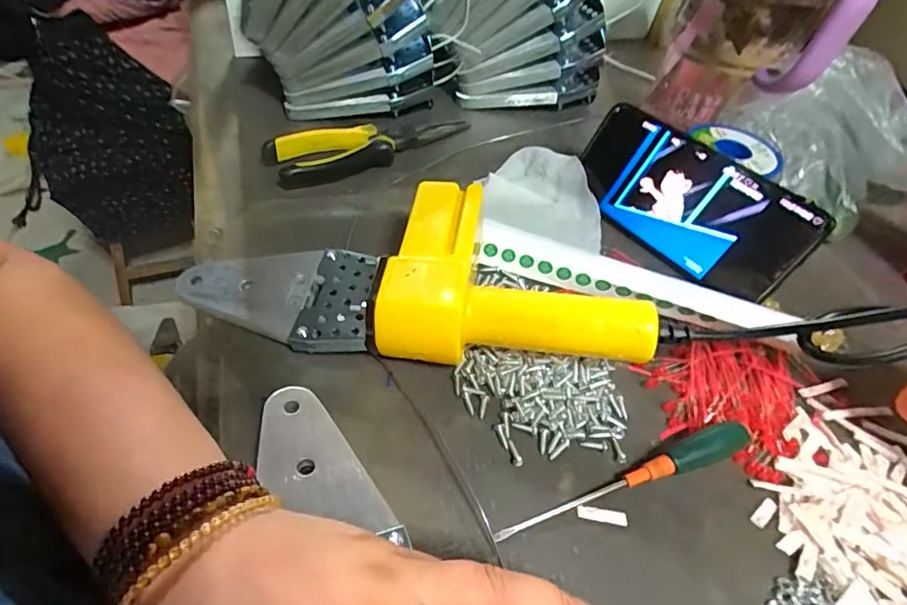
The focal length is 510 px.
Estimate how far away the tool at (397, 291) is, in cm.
31.3
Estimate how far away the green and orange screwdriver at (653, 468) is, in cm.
25.9
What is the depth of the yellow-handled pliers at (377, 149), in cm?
43.3
